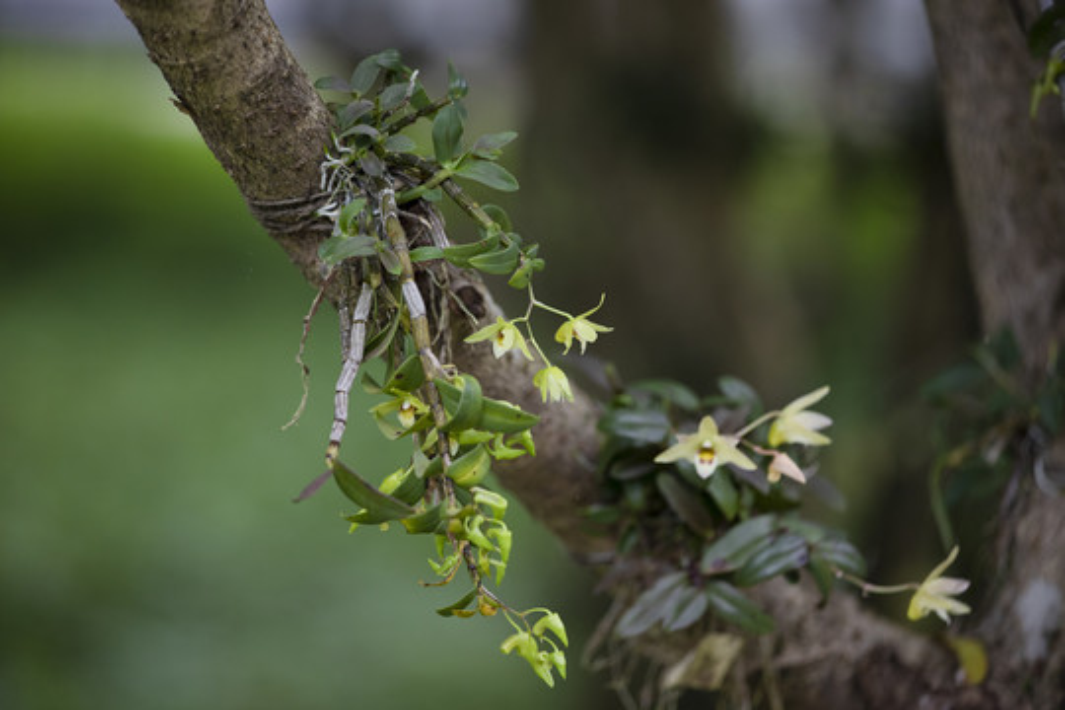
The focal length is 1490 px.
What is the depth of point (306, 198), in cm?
58.2
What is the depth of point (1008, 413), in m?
0.764
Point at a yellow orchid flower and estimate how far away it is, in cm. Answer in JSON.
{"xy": [707, 450], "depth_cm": 61.2}
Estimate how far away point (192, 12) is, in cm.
52.6
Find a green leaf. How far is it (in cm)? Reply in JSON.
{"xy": [369, 496], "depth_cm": 50.9}
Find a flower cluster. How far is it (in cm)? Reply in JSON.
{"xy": [780, 434], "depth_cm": 63.1}
